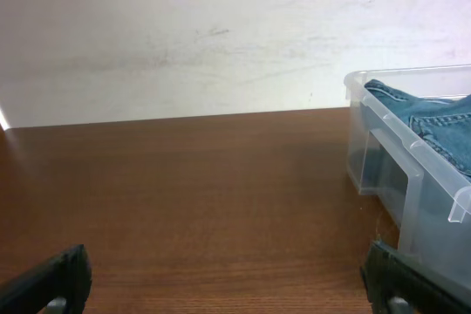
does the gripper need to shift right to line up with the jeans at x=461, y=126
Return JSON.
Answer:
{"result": true}
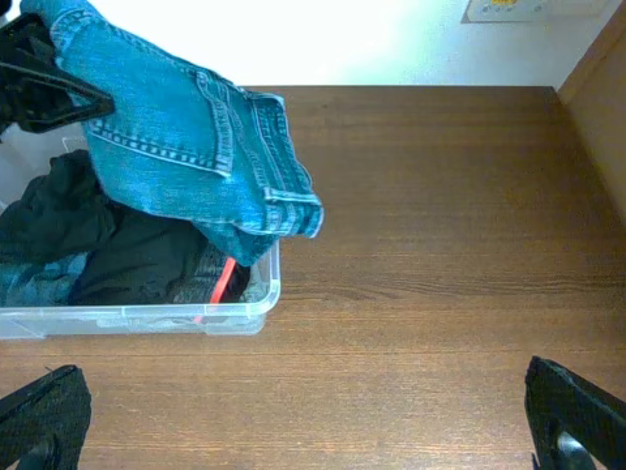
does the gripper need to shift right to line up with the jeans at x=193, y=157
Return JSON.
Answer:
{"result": false}
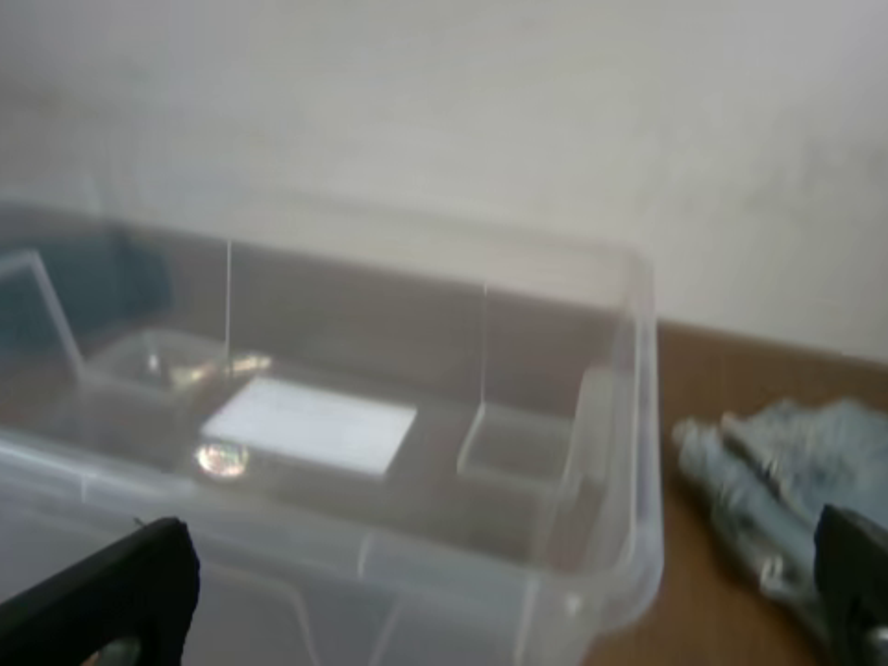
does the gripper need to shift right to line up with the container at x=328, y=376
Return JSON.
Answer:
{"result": false}
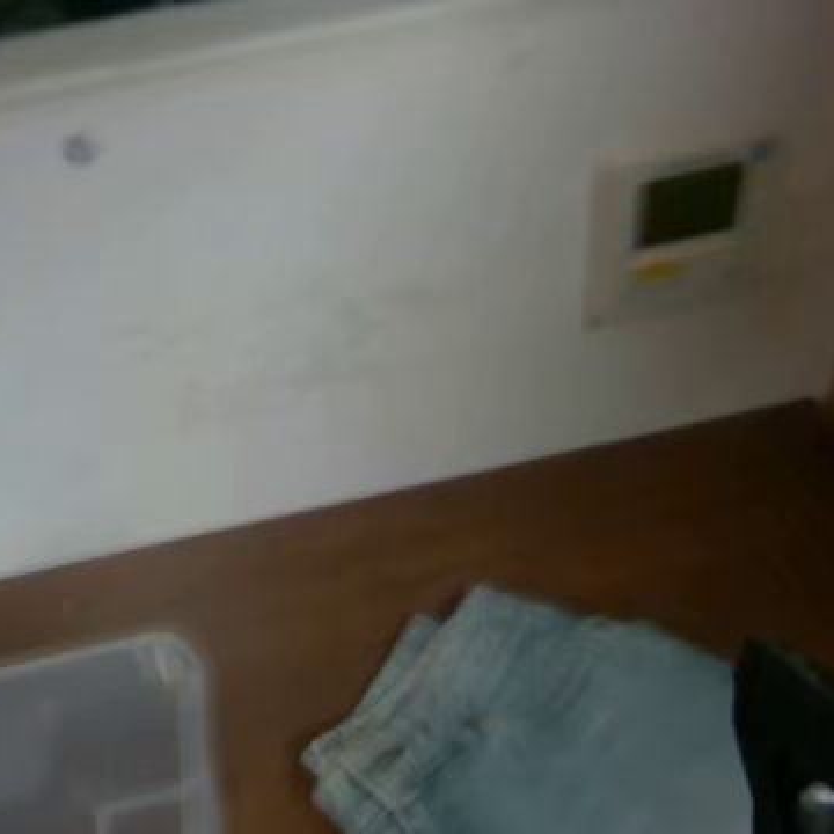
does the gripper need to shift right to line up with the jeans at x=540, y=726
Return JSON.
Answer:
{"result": true}
